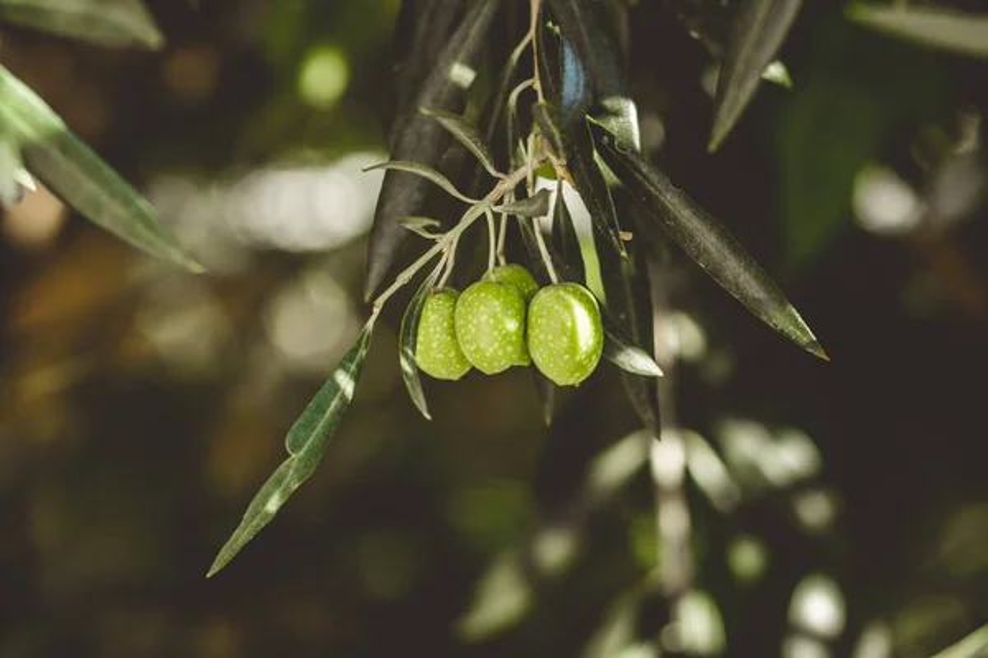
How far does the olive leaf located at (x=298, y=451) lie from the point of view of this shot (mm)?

305 millimeters

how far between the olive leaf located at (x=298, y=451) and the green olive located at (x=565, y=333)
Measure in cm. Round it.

6 centimeters

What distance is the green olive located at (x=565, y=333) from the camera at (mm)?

296 millimeters

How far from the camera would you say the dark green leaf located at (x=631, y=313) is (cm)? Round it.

34 centimeters

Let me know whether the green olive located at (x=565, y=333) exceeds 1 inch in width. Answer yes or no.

No

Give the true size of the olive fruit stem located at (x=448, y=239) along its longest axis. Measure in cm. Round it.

5 centimeters

